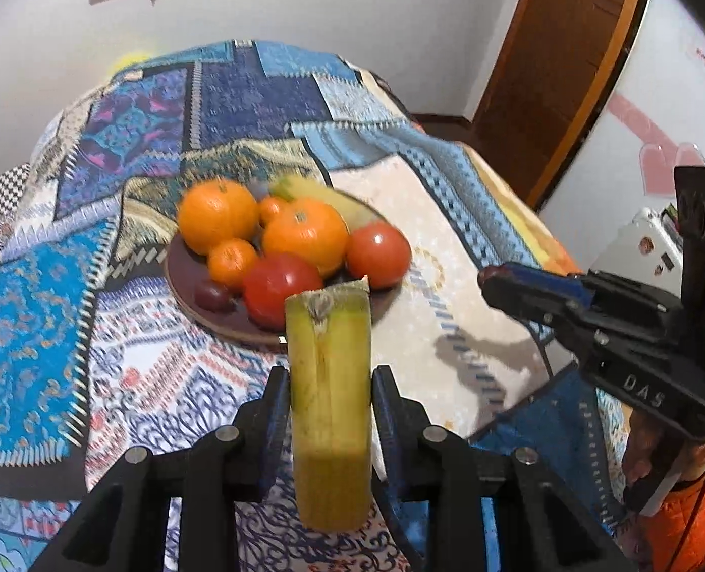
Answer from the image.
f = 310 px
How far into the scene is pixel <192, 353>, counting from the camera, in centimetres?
17.9 cm
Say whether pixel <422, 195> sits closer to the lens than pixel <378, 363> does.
no
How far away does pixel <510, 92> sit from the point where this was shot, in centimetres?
158.1 cm
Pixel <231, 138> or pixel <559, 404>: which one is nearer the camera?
pixel <559, 404>
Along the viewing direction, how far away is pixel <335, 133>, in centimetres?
40.8 cm
